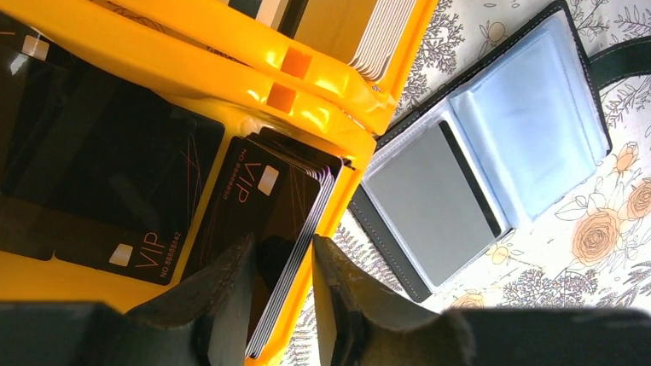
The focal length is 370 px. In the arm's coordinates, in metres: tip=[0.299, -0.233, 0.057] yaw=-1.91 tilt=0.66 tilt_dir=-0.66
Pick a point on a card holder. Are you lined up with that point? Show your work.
Card holder: pixel (516, 113)
Where the gripper would land if lowered vertically: (285, 244)
Gap right in the image ≈ 0.137 m
Gap up in the image ≈ 0.051 m
Image right, in the arm's axes = (cos(yaw), sin(yaw)) = (cos(-1.91), sin(-1.91)) = (-0.333, -0.943)
Image up, in the arm's axes = (-sin(yaw), cos(yaw)) = (0.943, -0.333)
Move = gap right × image right + gap up × image up = 0.137 × (-0.333, -0.943) + 0.051 × (0.943, -0.333) = (0.002, -0.146) m
Goal = tip + move = (0.299, -0.233) + (0.002, -0.146) = (0.301, -0.379) m
Distance to move = √(0.002² + (-0.146)²) = 0.146 m
Lined up (within 0.02 m)? 0.146 ≥ 0.02, so no
